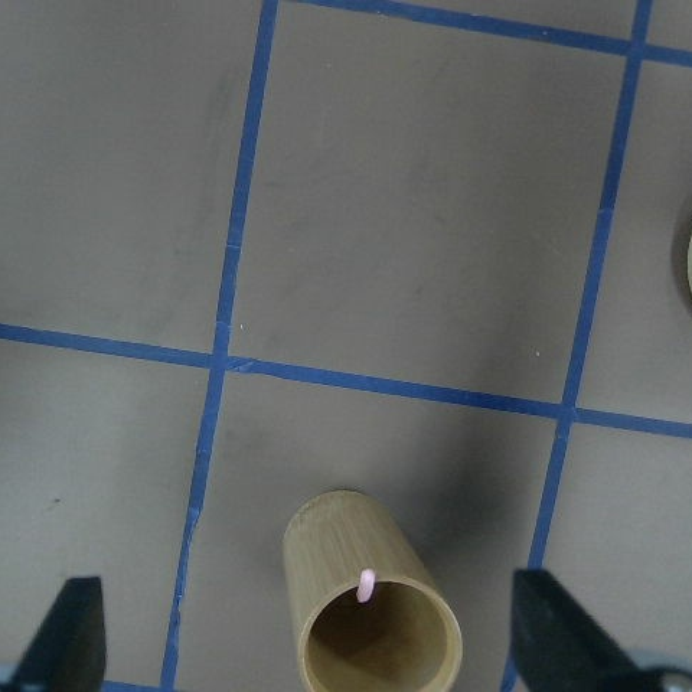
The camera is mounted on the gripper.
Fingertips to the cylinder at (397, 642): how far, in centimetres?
That's about 27.4 centimetres.
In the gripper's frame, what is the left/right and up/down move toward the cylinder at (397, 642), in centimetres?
Go 7.2 centimetres right and 14.3 centimetres down.
